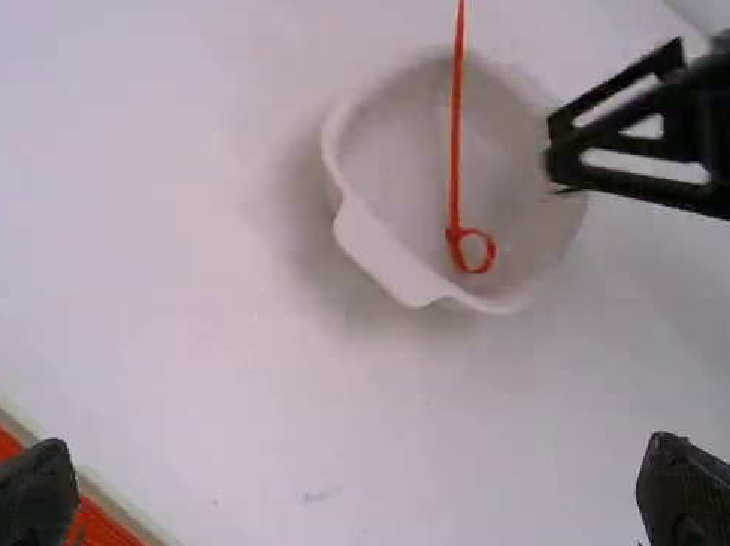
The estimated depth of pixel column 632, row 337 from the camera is 388 mm.
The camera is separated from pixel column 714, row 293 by 465 mm.
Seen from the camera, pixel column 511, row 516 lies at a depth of 281 mm.
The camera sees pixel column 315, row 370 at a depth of 268 mm.
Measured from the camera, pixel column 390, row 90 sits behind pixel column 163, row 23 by 53 mm.
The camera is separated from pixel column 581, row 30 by 594 mm.
